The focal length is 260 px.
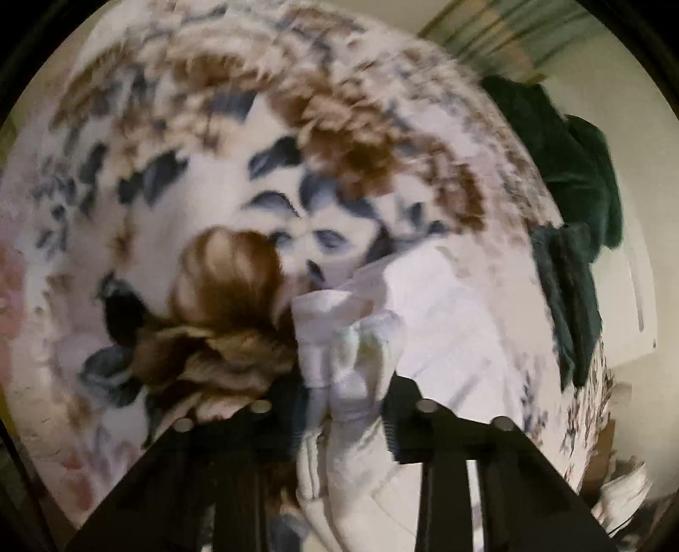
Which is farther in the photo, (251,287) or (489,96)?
(489,96)

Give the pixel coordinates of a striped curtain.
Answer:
[504, 30]

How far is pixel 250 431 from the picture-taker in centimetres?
6.5

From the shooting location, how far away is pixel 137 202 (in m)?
0.112

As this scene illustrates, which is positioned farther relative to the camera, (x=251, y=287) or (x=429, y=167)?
(x=429, y=167)

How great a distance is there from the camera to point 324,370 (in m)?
0.092

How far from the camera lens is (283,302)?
0.142 metres

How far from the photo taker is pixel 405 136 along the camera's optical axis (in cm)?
24.6

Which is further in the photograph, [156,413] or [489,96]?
[489,96]

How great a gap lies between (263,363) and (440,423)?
3.71 inches

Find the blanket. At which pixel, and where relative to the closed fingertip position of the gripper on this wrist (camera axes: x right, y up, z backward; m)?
[178, 140], offset (-0.113, 0.136, -0.001)

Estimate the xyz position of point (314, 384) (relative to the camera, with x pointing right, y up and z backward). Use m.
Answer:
(-0.010, -0.036, -0.091)

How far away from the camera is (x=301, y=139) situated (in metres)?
0.179

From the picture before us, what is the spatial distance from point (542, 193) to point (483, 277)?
1.680 feet

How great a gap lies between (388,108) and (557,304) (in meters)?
0.428

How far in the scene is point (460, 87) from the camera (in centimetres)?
41.8

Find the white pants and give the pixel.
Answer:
[446, 322]

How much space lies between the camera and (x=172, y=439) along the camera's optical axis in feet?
0.178

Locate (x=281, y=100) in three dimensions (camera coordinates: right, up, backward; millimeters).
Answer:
(-53, 166, -182)

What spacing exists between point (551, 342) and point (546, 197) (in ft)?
1.478
